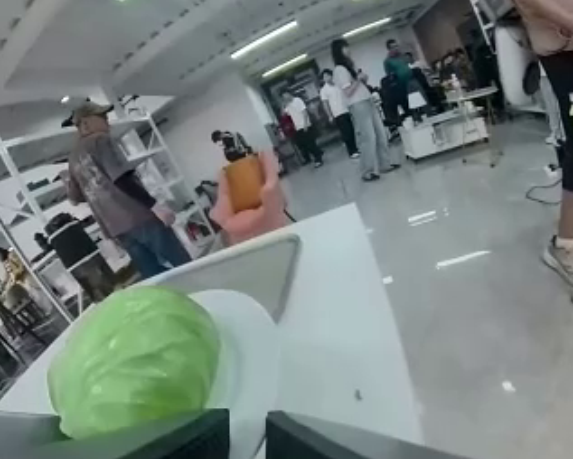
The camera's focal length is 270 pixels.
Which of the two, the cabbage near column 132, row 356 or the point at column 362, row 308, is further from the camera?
point at column 362, row 308
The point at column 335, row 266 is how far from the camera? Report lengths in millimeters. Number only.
338
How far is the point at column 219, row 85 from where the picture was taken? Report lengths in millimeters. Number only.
5220
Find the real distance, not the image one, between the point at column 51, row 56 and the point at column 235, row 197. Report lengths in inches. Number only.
104.1
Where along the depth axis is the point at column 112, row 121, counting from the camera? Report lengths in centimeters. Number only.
240.6
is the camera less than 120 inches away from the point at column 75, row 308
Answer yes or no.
Yes
